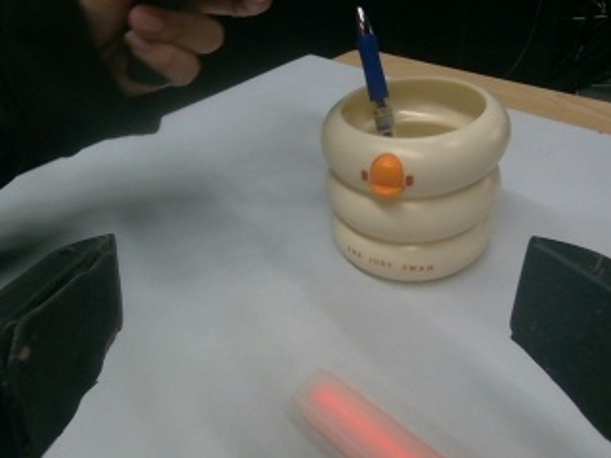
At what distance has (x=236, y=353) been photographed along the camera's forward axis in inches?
9.59

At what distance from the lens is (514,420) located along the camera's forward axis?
0.20m

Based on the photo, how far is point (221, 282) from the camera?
29.0 centimetres

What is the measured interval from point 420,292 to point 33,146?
248mm

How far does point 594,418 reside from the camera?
76 mm

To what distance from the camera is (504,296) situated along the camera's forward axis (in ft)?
0.83

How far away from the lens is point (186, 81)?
238 mm

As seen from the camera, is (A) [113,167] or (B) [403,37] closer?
(A) [113,167]

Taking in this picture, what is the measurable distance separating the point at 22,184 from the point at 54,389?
0.48 m

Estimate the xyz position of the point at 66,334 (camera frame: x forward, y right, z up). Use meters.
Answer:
(0.067, -0.040, -0.018)

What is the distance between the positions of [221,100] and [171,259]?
0.30 metres

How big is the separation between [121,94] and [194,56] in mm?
47

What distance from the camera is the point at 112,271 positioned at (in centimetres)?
8.1

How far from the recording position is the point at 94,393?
23.3cm

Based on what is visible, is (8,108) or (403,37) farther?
(403,37)

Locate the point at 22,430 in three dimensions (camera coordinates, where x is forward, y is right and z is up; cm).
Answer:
(5.7, -4.1, -2.9)

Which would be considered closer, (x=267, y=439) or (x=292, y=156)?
(x=267, y=439)
